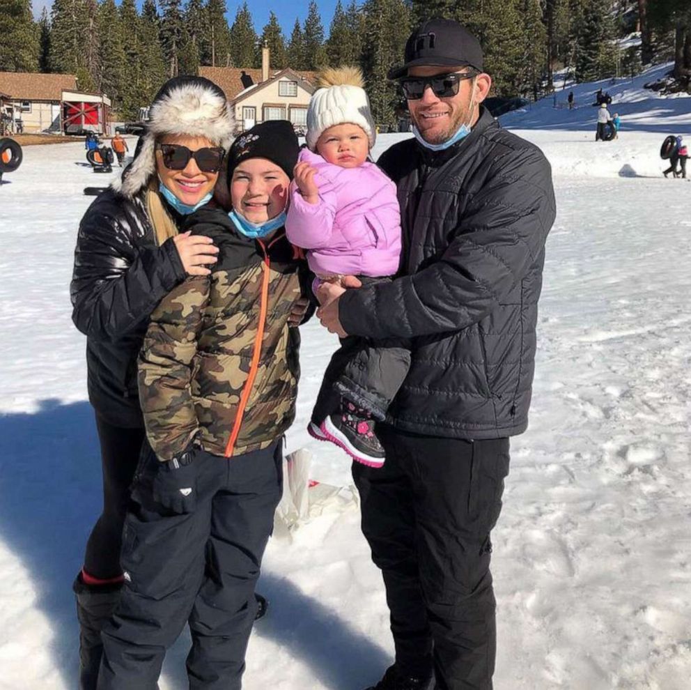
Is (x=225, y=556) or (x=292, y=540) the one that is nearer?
(x=225, y=556)

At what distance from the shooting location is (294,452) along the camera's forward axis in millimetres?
3418

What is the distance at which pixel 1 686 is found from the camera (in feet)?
8.17

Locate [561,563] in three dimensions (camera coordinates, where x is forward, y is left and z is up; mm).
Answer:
(3100, -978, -990)

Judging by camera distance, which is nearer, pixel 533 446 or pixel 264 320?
pixel 264 320

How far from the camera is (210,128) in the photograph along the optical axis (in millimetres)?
2199

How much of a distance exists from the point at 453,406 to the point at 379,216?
2.03ft

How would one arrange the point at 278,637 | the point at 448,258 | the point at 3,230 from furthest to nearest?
the point at 3,230 > the point at 278,637 > the point at 448,258

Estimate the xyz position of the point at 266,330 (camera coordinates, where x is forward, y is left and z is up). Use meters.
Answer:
(2.13, 0.25, 0.05)

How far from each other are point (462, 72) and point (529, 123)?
131 ft

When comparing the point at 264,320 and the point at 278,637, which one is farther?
the point at 278,637

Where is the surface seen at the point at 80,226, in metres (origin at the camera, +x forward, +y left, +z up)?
(2.23, 0.87, 0.39)

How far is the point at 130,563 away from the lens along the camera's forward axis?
2.11m

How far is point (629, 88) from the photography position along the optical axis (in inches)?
1657

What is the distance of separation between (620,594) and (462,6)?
2062 inches

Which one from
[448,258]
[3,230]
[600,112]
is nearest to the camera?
[448,258]

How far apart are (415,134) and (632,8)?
242 feet

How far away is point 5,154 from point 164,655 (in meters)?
21.1

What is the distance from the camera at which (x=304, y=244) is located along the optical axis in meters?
2.07

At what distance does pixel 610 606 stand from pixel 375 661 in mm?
994

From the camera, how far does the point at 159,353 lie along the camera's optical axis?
1.97 meters

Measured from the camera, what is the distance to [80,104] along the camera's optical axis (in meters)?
48.3

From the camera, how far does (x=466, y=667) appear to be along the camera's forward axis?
6.93ft
